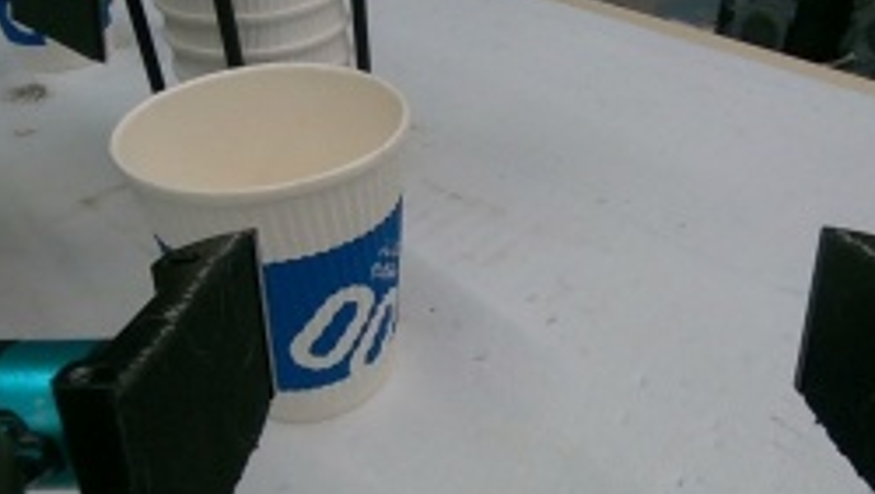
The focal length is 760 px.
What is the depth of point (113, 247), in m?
0.32
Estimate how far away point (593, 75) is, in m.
0.45
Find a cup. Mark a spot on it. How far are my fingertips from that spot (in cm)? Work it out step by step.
Where the fingertips would meet: pixel (535, 362), depth ≈ 11.2 cm
Cup: pixel (257, 152), depth ≈ 23.8 cm
Ahead = object depth - fingertip depth = 23.8 - 11.2 = 12.6 cm
Right of the fingertips ≈ -7.7 cm
Down from the fingertips ≈ -5.8 cm
Straight-line distance = sqrt(ahead^2 + right^2 + down^2) = sqrt(12.6^2 + (-7.7)^2 + (-5.8)^2) = 15.9 cm
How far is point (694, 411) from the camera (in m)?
0.24
